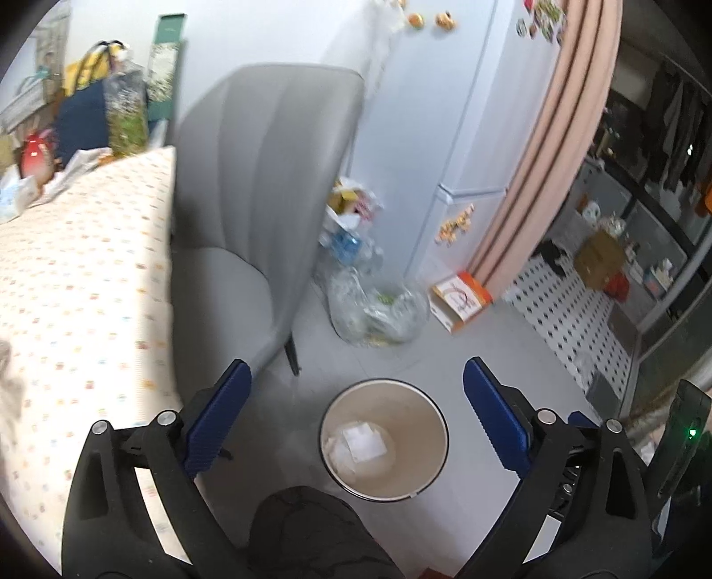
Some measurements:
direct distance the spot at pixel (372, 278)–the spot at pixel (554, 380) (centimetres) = 105.2
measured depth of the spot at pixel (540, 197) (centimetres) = 87.8
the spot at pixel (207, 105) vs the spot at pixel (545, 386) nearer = spot at pixel (207, 105)
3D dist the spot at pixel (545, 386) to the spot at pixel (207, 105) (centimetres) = 163.2
